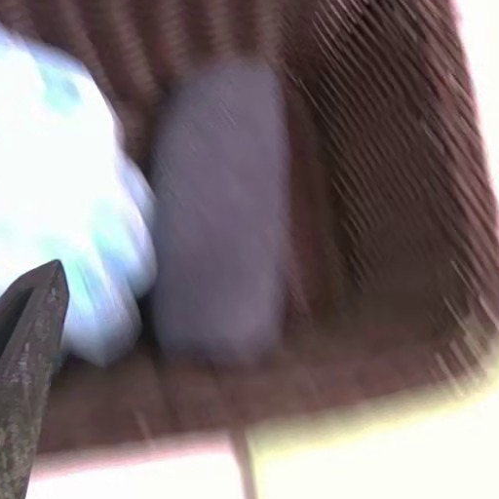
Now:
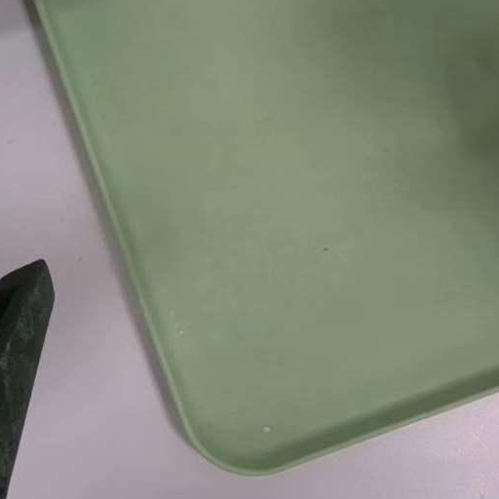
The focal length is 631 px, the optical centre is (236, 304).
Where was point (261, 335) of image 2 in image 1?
out of view
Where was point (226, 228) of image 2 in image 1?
out of view
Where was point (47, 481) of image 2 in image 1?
out of view
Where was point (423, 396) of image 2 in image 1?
out of view
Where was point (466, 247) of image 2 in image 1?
out of view
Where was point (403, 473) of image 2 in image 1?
out of view
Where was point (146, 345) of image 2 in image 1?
out of view
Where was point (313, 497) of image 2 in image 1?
out of view
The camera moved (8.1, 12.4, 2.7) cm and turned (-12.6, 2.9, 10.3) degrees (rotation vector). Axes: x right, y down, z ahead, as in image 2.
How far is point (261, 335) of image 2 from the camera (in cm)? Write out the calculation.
Match in image 1: out of view, so can't triangulate
Depth by eye ~ 29.2 cm
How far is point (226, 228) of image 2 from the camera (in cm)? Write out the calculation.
Match in image 1: out of view, so can't triangulate
Depth by eye ~ 29.0 cm
